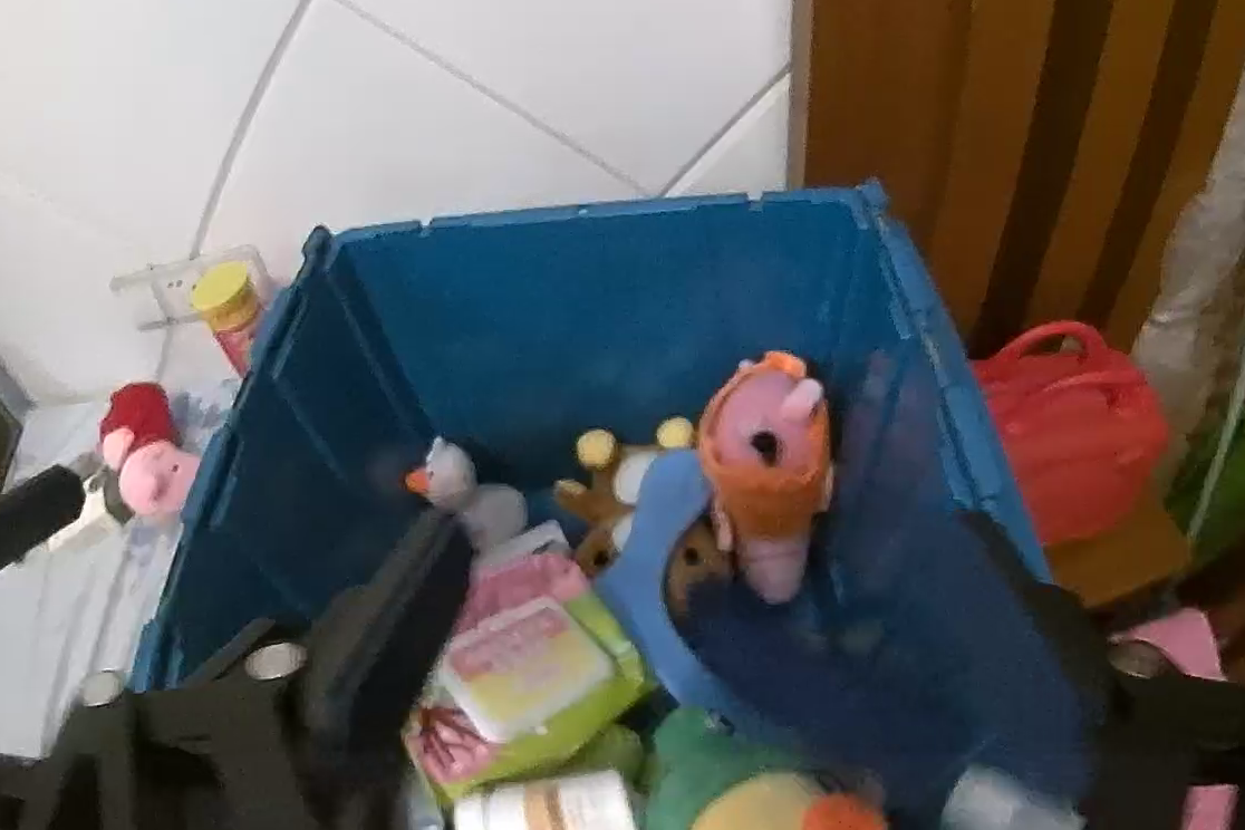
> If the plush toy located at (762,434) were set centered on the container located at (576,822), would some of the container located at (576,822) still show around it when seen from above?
no
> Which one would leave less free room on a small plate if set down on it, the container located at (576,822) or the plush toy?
the plush toy
